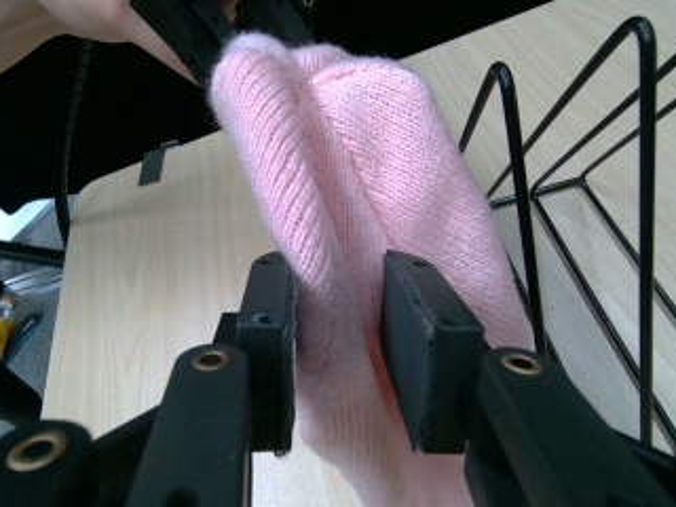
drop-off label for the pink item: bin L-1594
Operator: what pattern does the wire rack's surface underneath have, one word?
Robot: woodgrain
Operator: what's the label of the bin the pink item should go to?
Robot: it should go to bin L-1594.
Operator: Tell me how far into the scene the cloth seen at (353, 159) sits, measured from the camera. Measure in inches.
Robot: ~5.2 in
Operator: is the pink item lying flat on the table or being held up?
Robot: held up, bunched in the grippers
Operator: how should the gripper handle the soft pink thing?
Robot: pinch it gently but firmly so the soft fabric doesn't slip or snag on the black wire.
